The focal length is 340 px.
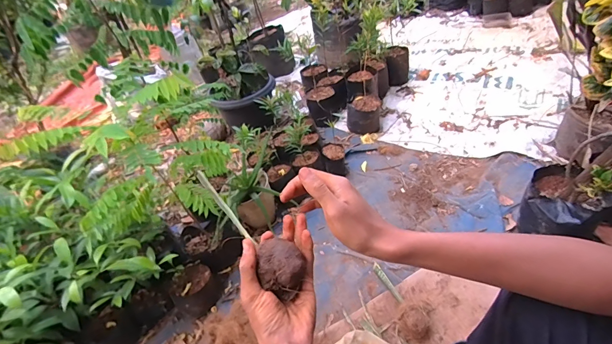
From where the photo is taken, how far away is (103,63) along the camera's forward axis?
2.567ft

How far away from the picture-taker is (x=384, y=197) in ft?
4.21

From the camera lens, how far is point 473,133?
1.49 m

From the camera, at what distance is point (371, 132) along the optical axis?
5.246 feet

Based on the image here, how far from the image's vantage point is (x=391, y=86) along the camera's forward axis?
1.88 metres

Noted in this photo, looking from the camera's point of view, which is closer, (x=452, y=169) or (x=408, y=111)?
(x=452, y=169)

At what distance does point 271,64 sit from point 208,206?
5.256 ft

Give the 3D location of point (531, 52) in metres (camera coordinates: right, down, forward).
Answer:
(1.434, -0.758, 2.021)

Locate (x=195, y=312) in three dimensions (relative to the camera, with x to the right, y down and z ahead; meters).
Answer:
(-0.332, 0.429, 1.058)

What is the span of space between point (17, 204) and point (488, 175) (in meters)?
1.54

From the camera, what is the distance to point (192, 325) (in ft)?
3.50

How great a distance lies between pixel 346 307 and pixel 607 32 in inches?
35.12

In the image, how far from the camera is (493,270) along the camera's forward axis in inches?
13.55

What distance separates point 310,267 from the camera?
0.40 m

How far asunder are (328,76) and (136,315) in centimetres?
136.3

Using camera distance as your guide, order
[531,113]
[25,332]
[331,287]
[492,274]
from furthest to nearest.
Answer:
1. [531,113]
2. [331,287]
3. [25,332]
4. [492,274]

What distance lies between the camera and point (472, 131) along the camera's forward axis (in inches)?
59.05

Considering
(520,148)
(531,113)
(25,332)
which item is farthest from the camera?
(531,113)

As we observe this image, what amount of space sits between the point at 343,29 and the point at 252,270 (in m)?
1.82

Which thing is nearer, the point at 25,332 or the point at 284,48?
the point at 25,332

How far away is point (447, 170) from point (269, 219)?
74.3 cm

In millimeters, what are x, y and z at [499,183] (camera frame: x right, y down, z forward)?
(711, 43, 1187)
